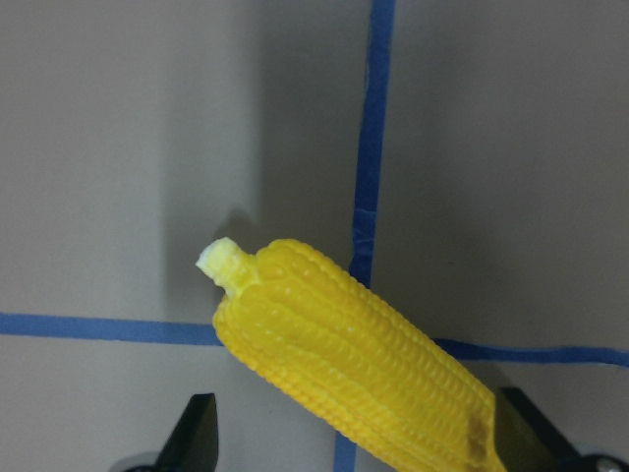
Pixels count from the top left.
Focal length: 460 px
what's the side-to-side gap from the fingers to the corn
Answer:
Right 0.1 centimeters.
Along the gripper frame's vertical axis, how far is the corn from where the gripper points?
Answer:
Up 1.5 centimeters.
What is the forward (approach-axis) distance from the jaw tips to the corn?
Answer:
~0.7 centimeters.
